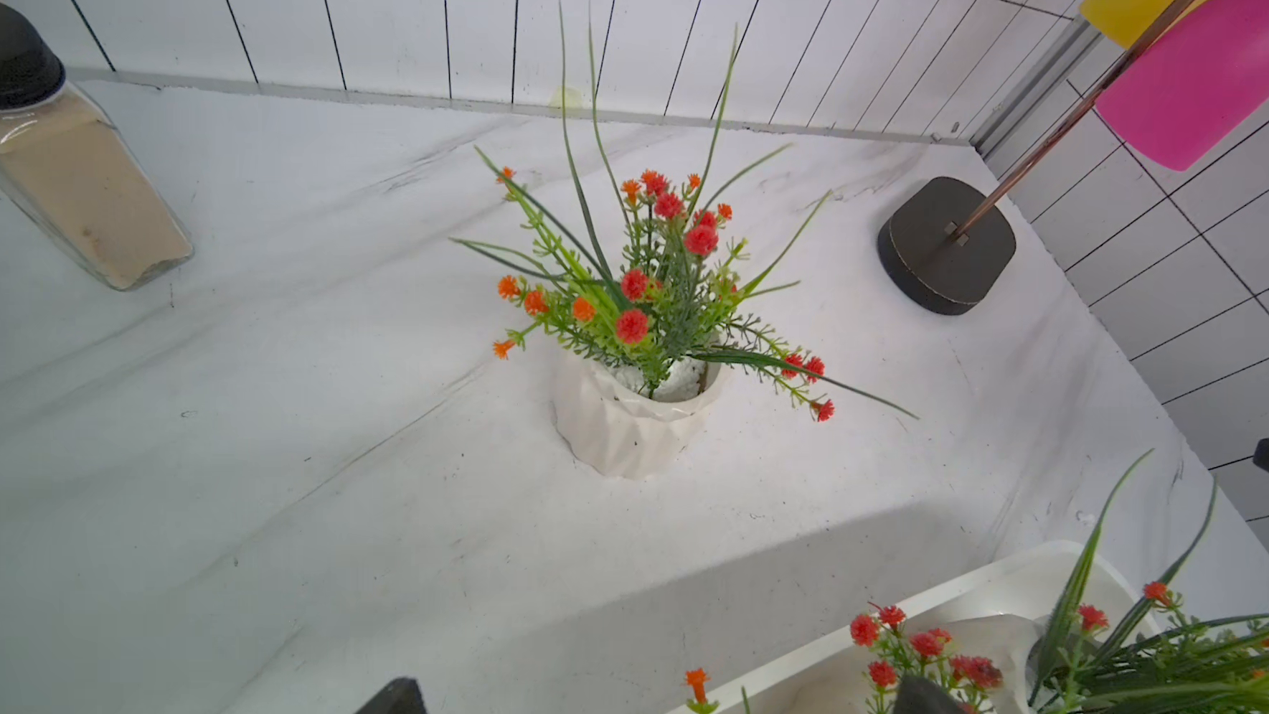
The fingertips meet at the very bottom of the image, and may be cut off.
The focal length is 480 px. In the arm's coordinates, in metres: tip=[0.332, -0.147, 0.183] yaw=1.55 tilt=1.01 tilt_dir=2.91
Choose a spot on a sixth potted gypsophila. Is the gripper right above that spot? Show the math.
Sixth potted gypsophila: at (694, 332)
Going straight down, the gripper lands at: (542, 708)
Error right in the image ≈ 0.029 m
Error up in the image ≈ 0.117 m
Image right, in the arm's axes = (cos(yaw), sin(yaw)) = (cos(1.55), sin(1.55)) = (0.021, 1.000)
Image up, in the arm's axes = (-sin(yaw), cos(yaw)) = (-1.000, 0.021)
Move = error right * image right + error up * image up = 0.029 * (0.021, 1.000) + 0.117 * (-1.000, 0.021) = (-0.116, 0.031) m
New position = tip + move = (0.332, -0.147) + (-0.116, 0.031) = (0.216, -0.116) m
Distance to move = sqrt((-0.116)^2 + 0.031^2) = 0.120 m
Lined up (within 0.02 m)? 0.120 >= 0.02, so no
